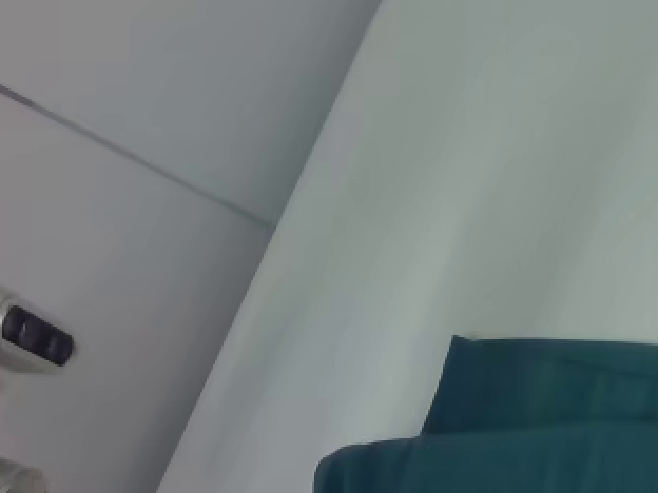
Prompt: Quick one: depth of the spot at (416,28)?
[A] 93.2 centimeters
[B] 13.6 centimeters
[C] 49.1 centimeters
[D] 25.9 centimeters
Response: [A] 93.2 centimeters

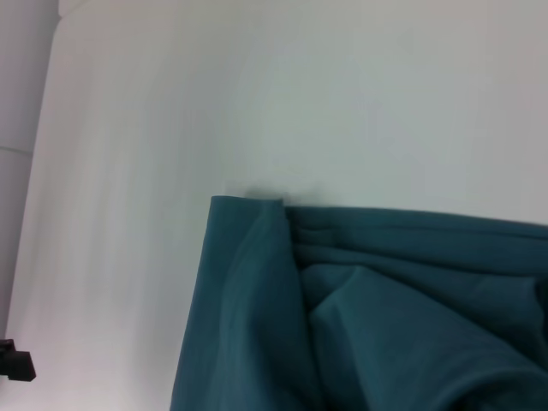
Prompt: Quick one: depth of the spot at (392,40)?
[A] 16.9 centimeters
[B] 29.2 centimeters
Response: [B] 29.2 centimeters

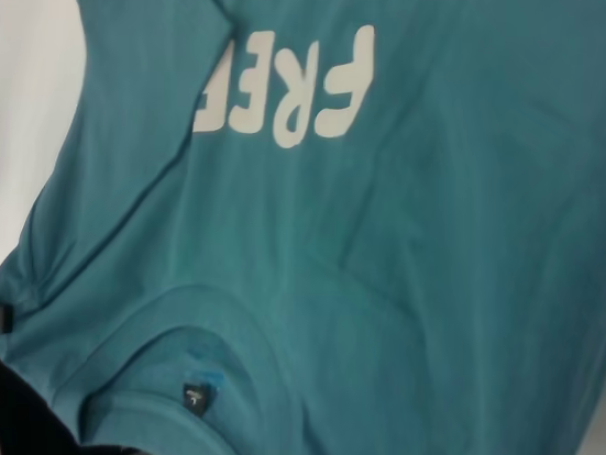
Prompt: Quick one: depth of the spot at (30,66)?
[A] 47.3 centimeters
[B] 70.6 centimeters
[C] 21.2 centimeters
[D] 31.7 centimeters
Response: [B] 70.6 centimeters

